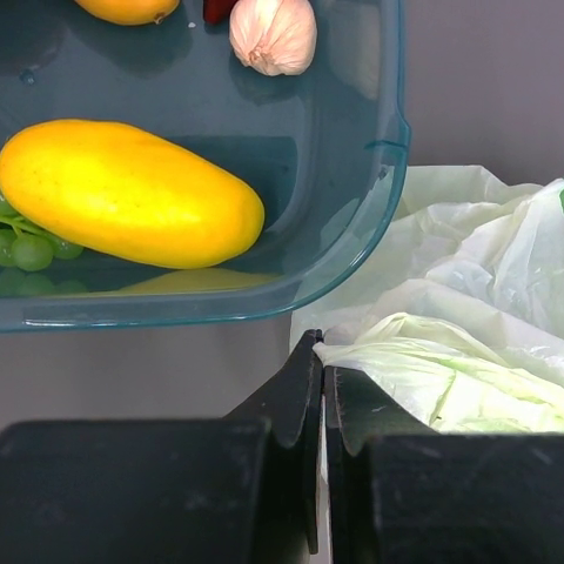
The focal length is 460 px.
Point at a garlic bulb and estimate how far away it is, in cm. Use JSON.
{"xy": [274, 33], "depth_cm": 23.1}
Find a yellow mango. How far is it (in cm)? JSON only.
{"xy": [128, 194], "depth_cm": 20.0}
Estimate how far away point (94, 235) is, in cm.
20.6
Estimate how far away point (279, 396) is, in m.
0.09
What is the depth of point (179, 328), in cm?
26.4
